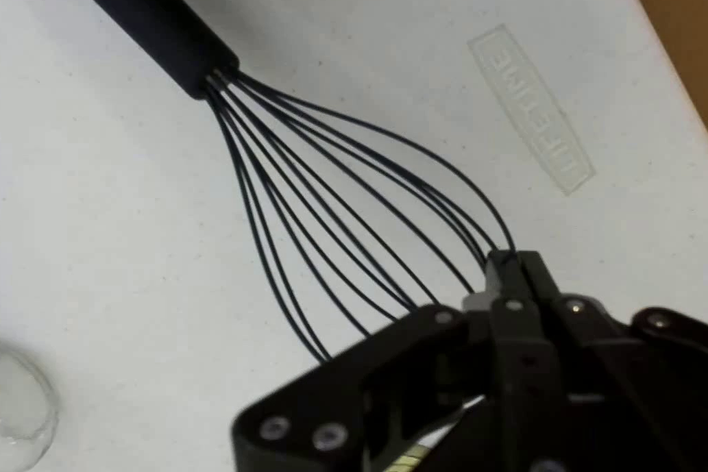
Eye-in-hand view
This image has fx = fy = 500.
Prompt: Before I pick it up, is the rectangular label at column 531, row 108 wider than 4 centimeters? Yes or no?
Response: No.

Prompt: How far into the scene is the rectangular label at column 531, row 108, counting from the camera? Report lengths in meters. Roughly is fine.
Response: 0.21

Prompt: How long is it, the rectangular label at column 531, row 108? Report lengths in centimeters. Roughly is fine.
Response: 8

